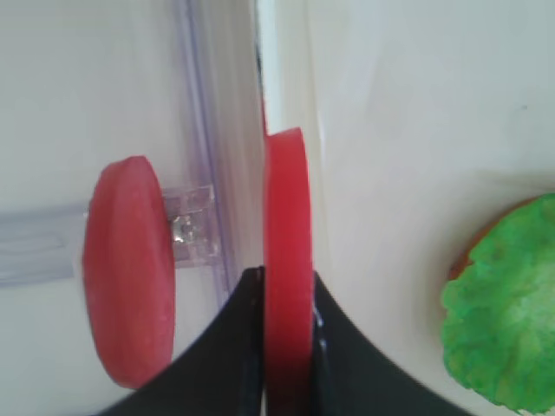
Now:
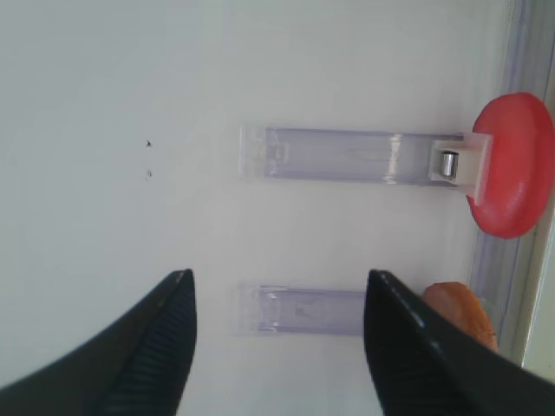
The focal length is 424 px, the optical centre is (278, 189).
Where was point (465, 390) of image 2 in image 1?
on the gripper
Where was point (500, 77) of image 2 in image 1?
[177, 108]
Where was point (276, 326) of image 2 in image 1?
out of view
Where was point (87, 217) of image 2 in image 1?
out of view
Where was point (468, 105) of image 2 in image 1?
[144, 154]
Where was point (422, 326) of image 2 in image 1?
on the gripper
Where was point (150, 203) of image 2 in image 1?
out of view
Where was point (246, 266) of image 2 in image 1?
out of view
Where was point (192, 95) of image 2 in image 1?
out of view
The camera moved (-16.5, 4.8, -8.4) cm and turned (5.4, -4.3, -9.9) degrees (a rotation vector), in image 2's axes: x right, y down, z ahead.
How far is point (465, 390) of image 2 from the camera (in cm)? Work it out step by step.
In image 1: it moves with the camera, so can't triangulate
Depth by eye ≈ 6.4 cm
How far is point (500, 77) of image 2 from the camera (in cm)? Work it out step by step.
In image 1: (177, 108)
Lens distortion: small
Corrected for the turn = (177, 108) rotated by (-5.4, 4.3, 9.9) degrees = (223, 137)
Disparity in x = 223 − 500 = -277 px
Pixels from centre = 223 − 278 = -55 px
Depth = (focal length × move right − pixels from centre × move ahead) / disparity = (424 × (-16.5) − (-55) × (-8.4)) / (-277) = (-6996 − 462) / (-277) = -7458 / (-277) = 26.9 cm
